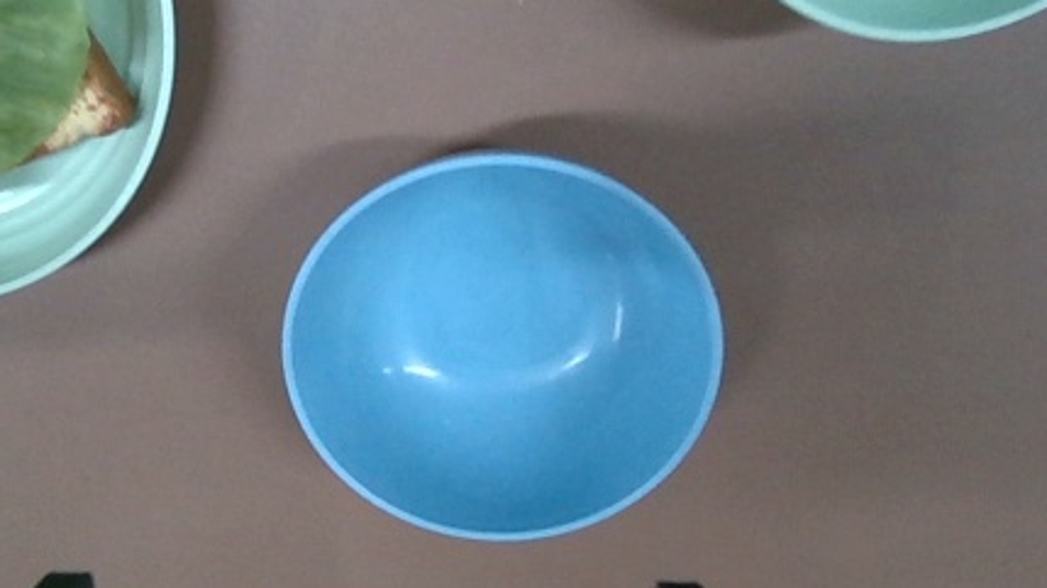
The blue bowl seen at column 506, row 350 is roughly 136 mm across.
